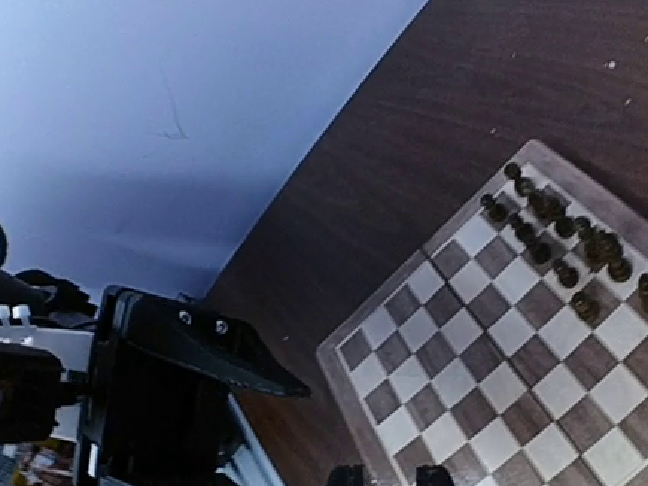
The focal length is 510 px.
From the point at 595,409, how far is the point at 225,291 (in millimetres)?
517

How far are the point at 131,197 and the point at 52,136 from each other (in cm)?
14.3

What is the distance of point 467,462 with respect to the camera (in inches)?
12.84

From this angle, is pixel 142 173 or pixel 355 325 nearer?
pixel 355 325

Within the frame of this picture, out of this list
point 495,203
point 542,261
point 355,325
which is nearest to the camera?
point 542,261

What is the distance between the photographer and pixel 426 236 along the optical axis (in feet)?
1.597

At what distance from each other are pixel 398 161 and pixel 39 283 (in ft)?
1.306

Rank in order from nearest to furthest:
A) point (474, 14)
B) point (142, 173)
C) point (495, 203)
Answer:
point (495, 203), point (474, 14), point (142, 173)

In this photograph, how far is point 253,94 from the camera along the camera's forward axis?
2.295ft

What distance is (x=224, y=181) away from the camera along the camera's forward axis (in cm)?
73.2

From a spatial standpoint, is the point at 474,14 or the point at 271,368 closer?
the point at 271,368

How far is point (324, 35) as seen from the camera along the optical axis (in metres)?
0.711

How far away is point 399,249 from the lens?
50.3cm

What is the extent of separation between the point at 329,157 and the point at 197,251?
25.2 centimetres

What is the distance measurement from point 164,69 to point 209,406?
52.6 centimetres

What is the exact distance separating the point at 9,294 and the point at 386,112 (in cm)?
51.0

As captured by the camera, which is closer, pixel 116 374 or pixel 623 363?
pixel 116 374

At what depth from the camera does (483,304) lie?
1.244ft

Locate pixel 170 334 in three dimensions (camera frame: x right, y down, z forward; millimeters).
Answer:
(-61, 36, 191)

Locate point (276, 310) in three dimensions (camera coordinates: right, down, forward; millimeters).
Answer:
(-57, 80, 597)

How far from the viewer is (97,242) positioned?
677mm

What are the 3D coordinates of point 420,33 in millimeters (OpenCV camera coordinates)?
(134, -299, 670)

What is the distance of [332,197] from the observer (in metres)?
0.626
